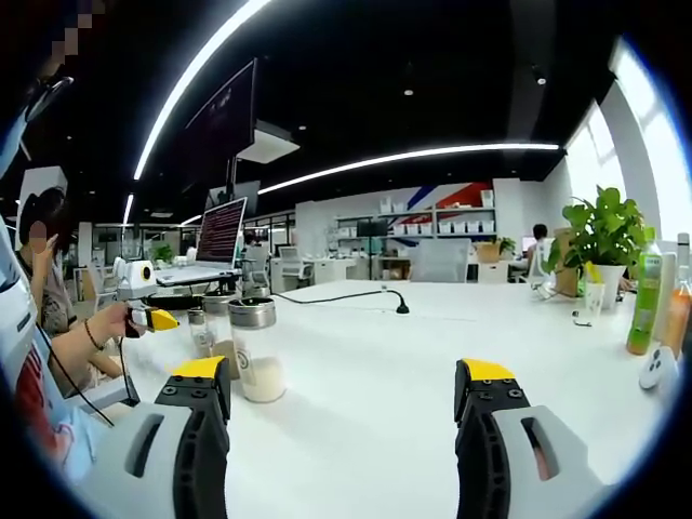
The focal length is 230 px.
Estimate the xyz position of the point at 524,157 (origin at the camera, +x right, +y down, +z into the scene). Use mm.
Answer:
(3726, -2082, 3232)

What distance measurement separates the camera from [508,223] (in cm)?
401.2

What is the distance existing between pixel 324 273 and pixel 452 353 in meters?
3.538

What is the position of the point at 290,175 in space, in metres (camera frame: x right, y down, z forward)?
(-1.130, -1.750, 4.514)

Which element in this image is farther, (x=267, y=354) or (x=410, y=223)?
(x=410, y=223)

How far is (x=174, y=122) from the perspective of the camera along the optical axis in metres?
1.964

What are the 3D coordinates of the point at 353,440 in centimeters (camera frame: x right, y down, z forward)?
(0.9, 17.2, 16.5)

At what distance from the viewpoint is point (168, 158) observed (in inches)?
108.29

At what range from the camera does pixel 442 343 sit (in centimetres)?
38.1

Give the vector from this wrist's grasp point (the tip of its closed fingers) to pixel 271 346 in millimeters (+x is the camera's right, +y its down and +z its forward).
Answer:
(-91, 43, 104)

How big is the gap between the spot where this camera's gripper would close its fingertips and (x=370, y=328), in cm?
39.1

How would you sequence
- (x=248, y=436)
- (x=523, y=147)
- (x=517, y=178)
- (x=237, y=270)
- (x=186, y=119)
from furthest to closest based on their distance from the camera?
1. (x=517, y=178)
2. (x=523, y=147)
3. (x=186, y=119)
4. (x=237, y=270)
5. (x=248, y=436)

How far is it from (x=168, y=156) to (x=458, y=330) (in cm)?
435.8

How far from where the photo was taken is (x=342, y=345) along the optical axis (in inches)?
16.05

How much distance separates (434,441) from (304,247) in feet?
19.334

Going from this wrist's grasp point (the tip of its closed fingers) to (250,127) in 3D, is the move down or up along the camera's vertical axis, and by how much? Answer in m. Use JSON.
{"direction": "up", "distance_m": 0.439}

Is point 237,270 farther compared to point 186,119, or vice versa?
point 186,119

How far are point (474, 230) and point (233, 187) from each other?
4.889 m

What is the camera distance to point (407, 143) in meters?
3.452

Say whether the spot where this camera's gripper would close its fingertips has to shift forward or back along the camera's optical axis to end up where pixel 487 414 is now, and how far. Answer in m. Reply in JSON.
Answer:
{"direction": "back", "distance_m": 0.074}

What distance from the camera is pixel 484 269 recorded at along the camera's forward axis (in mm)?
2494

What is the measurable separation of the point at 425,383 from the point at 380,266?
17.116ft

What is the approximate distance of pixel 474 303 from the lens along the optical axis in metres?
0.637

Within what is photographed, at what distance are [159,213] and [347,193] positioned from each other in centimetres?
503.8

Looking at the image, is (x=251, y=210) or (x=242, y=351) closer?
(x=242, y=351)

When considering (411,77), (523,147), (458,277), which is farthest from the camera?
(523,147)

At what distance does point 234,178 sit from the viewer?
82.5 cm
